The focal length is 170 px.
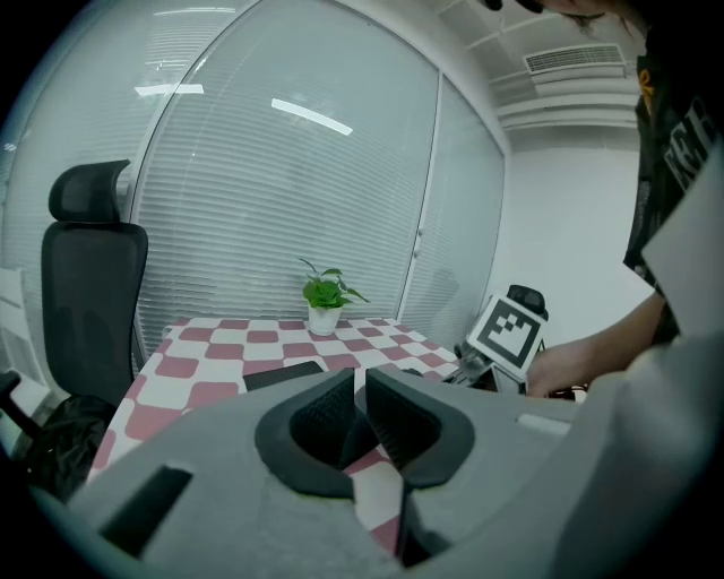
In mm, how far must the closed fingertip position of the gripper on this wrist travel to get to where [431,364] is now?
420

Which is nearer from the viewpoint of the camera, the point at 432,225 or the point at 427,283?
the point at 432,225

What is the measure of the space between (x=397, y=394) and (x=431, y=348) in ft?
1.77

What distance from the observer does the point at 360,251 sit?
26.08 inches

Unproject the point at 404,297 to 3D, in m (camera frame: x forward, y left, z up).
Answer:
(0.828, -0.203, -0.049)

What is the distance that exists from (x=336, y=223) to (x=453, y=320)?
106.6 centimetres

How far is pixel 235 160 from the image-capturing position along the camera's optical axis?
373 mm

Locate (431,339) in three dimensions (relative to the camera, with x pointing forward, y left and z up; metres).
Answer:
(1.078, -0.459, -0.349)

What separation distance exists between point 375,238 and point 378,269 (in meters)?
0.14

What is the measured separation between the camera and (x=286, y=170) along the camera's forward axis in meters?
0.46

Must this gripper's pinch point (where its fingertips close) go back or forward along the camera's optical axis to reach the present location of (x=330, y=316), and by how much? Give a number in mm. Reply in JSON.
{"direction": "forward", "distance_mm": 380}

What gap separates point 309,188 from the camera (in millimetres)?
509

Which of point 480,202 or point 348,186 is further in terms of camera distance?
point 480,202

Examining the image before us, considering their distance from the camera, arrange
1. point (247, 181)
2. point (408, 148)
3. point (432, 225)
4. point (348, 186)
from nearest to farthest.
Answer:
point (247, 181) < point (348, 186) < point (408, 148) < point (432, 225)

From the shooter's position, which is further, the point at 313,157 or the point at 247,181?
the point at 313,157

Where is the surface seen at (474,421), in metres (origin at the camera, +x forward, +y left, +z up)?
(0.047, -0.041, -0.050)

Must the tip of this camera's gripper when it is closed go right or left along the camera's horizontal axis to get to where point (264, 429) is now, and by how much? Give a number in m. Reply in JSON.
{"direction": "left", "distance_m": 0.043}

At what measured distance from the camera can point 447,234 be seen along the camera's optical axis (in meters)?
0.90

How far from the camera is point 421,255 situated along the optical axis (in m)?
0.83

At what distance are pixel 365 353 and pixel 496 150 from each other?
1953 mm

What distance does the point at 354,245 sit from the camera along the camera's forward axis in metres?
0.65

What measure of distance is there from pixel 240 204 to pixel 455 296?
1.26m

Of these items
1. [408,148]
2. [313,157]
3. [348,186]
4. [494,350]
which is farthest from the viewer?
[408,148]

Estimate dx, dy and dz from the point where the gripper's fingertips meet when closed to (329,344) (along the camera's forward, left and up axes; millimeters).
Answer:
(358, 103, -107)

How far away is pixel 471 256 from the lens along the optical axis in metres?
1.09

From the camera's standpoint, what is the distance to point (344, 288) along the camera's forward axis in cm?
56.6

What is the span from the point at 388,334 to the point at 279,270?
441 mm
